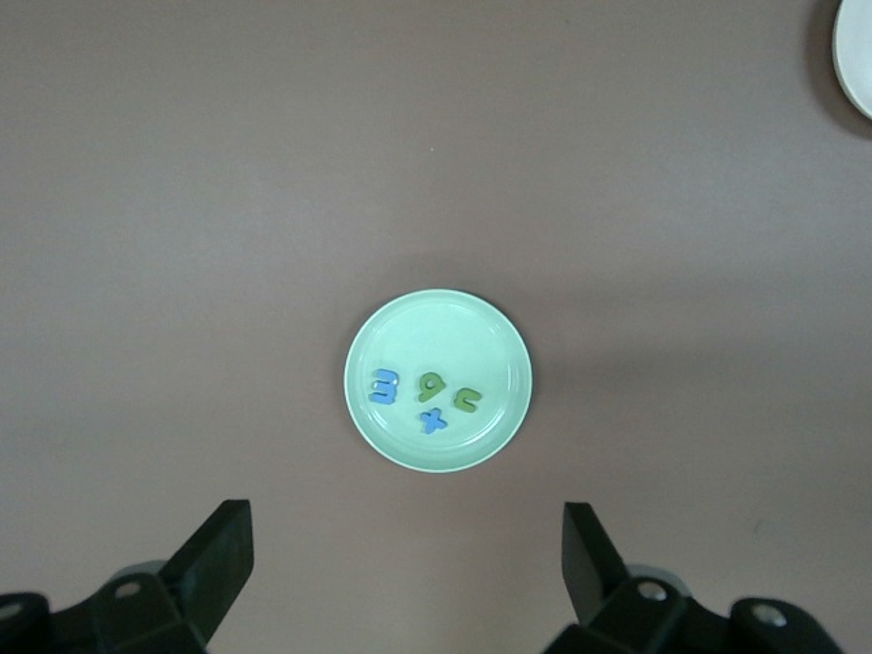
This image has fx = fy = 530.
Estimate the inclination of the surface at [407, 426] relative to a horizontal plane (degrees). around 1 degree
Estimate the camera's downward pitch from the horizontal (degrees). around 83 degrees
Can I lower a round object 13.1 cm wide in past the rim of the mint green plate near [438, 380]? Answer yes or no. yes
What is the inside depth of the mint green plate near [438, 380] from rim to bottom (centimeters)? around 2.1 cm
